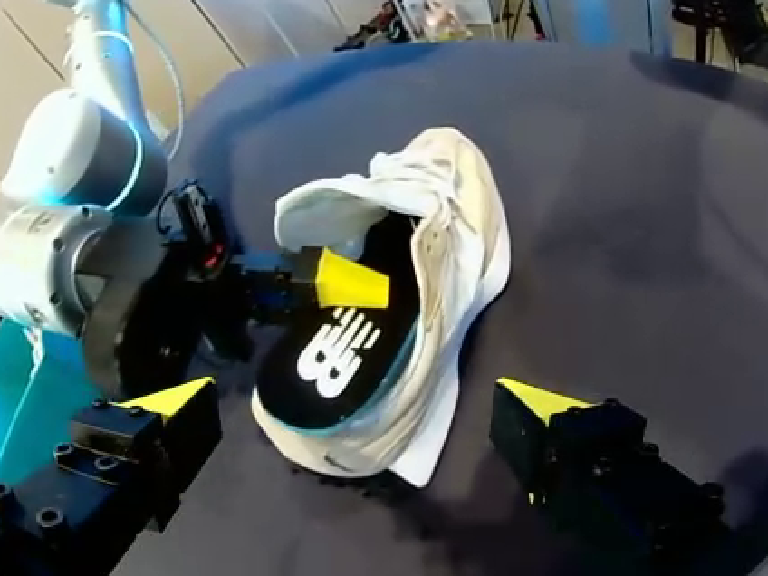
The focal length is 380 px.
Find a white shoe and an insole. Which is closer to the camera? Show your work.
White shoe: at (439, 182), depth ≈ 23.6 cm
Insole: at (337, 357), depth ≈ 18.2 cm
Depths: 18.2 < 23.6
Answer: insole
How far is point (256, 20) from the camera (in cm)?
198.1
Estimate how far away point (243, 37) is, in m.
1.973
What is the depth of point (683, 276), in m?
0.197
